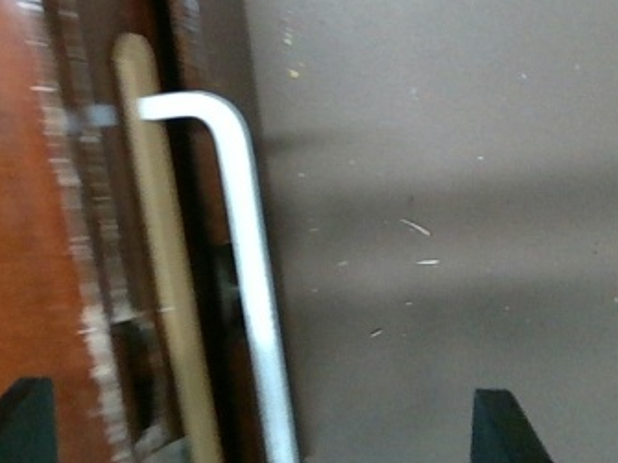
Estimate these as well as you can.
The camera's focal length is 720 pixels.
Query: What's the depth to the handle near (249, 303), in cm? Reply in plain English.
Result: The handle near (249, 303) sits 23.7 centimetres from the camera.
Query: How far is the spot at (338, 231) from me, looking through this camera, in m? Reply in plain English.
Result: Seen from the camera, the spot at (338, 231) lies at a depth of 0.395 metres.
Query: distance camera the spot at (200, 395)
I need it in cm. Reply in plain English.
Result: Looking through the camera, the spot at (200, 395) is about 24.8 centimetres away.
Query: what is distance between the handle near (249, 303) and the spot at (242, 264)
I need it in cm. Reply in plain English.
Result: The handle near (249, 303) and the spot at (242, 264) are 1.4 centimetres apart.
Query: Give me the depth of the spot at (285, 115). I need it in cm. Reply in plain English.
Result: The range from the camera to the spot at (285, 115) is 37.9 centimetres.
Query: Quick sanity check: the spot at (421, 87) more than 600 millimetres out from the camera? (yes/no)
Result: no
